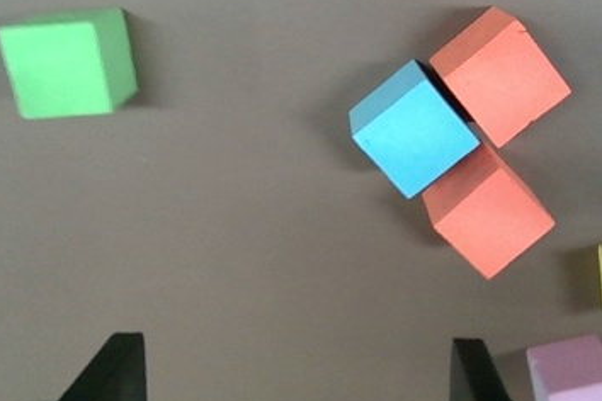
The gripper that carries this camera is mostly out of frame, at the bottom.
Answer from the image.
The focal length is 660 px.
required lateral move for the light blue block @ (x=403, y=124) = right
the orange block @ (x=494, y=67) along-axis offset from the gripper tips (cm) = 26.5
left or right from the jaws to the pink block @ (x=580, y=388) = right
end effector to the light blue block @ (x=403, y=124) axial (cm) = 27.3
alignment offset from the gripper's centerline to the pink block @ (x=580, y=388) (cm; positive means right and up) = (19.5, -16.2)
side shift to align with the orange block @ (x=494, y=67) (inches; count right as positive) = 4.3
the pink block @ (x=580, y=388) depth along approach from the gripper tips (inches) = 12.8
